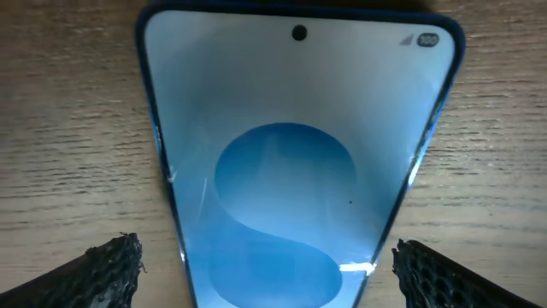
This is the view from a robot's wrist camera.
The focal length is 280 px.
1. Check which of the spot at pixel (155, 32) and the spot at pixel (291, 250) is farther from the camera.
spot at pixel (291, 250)
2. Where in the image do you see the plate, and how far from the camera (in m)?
not found
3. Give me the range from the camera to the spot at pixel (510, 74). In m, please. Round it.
0.07
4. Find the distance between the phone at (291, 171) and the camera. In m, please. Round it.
0.08
